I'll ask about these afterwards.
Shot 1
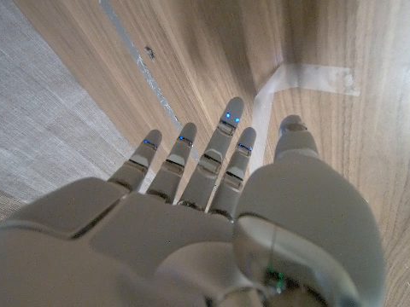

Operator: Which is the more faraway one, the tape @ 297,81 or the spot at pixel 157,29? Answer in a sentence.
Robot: Given the tape @ 297,81 and the spot at pixel 157,29, the farther one from the lens is the spot at pixel 157,29.
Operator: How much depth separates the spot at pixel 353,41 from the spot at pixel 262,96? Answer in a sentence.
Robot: Behind the spot at pixel 353,41, at a greater camera distance, sits the spot at pixel 262,96, by 62 mm.
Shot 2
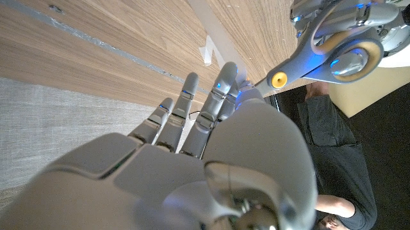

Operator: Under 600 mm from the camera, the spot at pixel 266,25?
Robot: Yes.
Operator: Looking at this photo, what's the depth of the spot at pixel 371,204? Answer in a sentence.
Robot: Measured from the camera, the spot at pixel 371,204 is 978 mm away.
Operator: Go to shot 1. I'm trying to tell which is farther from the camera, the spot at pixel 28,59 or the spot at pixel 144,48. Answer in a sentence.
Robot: In terms of distance to the camera, between the spot at pixel 28,59 and the spot at pixel 144,48 the larger belongs to the spot at pixel 28,59.
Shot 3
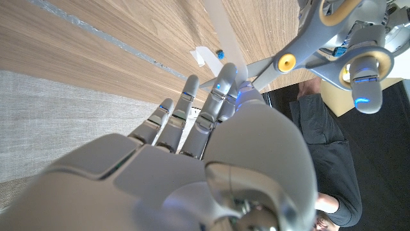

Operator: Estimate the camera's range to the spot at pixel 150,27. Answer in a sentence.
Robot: The picture puts the spot at pixel 150,27 at a depth of 283 mm.
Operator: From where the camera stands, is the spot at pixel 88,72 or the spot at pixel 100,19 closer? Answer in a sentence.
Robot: Looking at the spot at pixel 88,72 and the spot at pixel 100,19, what sits nearer the lens is the spot at pixel 100,19.
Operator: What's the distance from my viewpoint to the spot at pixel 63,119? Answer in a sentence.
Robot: Measured from the camera, the spot at pixel 63,119 is 407 mm away.
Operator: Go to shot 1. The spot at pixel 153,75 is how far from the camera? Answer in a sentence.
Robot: The camera depth at the spot at pixel 153,75 is 265 mm.
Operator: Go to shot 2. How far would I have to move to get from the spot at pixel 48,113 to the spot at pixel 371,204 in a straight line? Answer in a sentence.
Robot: The distance separating the spot at pixel 48,113 and the spot at pixel 371,204 is roughly 1759 mm.
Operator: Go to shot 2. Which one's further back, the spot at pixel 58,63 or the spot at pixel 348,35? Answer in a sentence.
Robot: Of the spot at pixel 58,63 and the spot at pixel 348,35, the more remote from the camera is the spot at pixel 58,63.
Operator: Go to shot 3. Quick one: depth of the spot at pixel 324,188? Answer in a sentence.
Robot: Looking through the camera, the spot at pixel 324,188 is about 1086 mm away.
